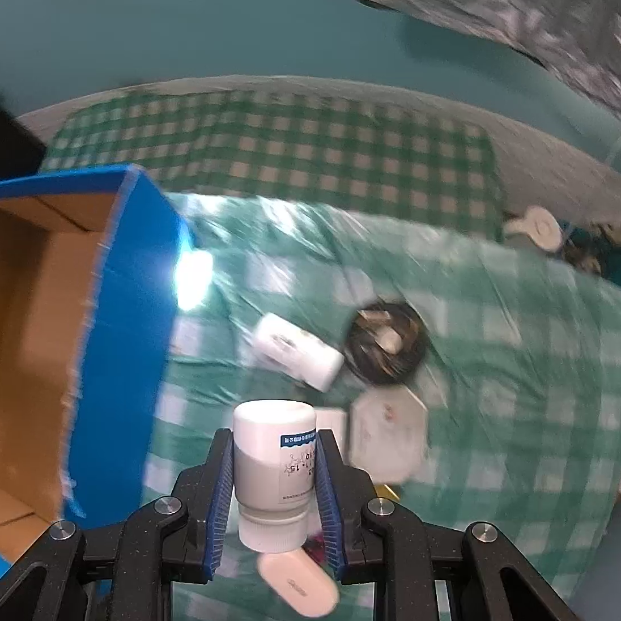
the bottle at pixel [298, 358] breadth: 3.1cm
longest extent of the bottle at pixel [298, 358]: 6.2cm
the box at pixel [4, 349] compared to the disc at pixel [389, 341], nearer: the disc
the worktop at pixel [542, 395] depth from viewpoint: 22.5cm
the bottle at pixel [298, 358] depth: 22.8cm
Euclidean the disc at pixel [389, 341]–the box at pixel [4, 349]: 38.2cm
